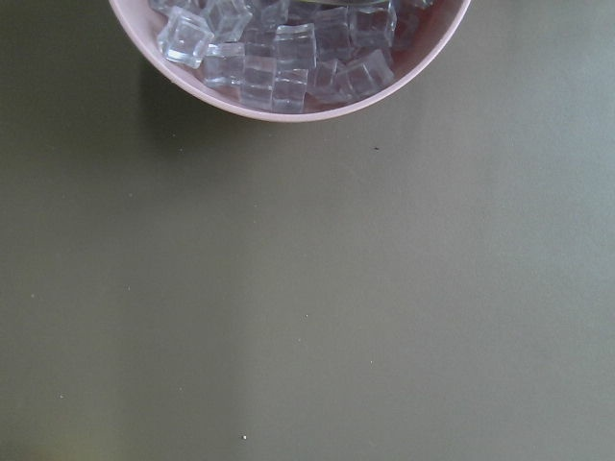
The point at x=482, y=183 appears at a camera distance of 33 centimetres.
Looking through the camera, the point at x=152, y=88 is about 32 centimetres away.
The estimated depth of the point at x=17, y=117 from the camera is 32 centimetres.
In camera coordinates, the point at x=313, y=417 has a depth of 33 centimetres.
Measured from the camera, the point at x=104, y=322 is 33 centimetres away.
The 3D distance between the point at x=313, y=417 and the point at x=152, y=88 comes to 27 centimetres.
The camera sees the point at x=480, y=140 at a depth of 33 centimetres.
